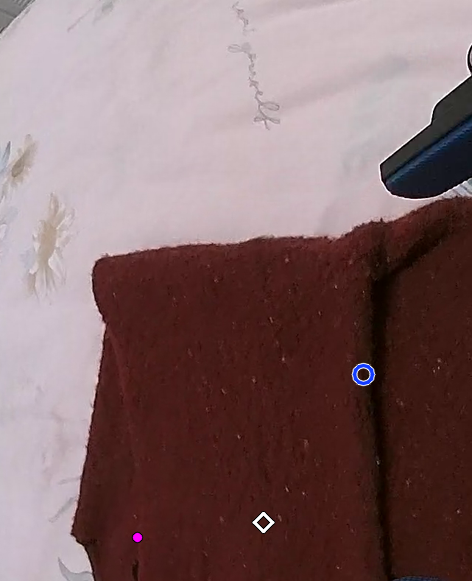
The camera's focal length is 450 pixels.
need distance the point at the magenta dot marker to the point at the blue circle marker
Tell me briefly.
That's roughly 17 cm.

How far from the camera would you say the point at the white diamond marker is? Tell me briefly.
Approximately 19 cm.

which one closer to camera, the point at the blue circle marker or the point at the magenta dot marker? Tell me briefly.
The point at the blue circle marker.

